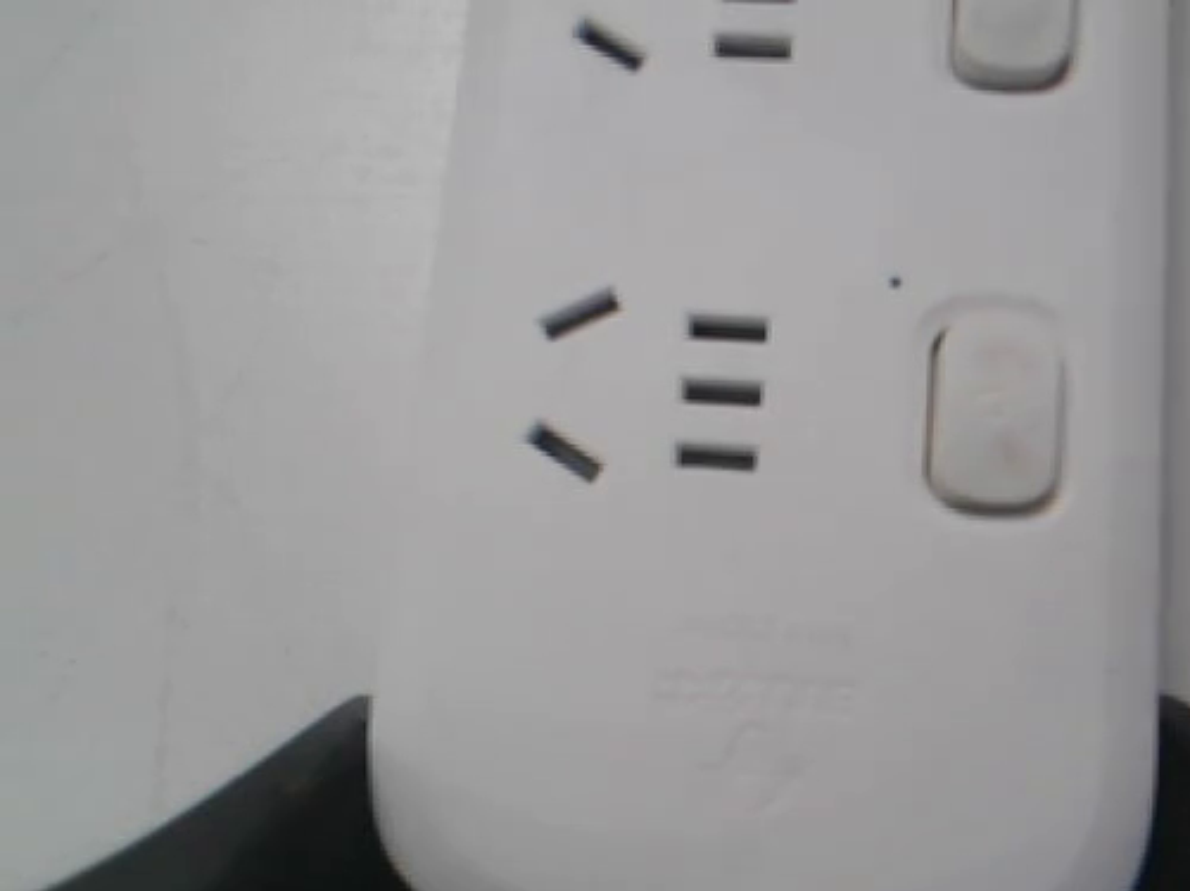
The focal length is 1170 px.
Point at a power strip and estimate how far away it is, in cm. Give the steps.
Location: (768, 664)
Edges: (416, 478), (1157, 491)
Size in the image = sqrt((1157 - 416)**2 + (491 - 478)**2) = 741 px
Real size ~ 6.7 cm
Depth = focal length * real size / size in the image = 1170 * 6.7 / 741 = 10.6 cm
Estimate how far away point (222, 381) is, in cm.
14.5
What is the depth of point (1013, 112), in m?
0.111
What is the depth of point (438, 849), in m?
0.100
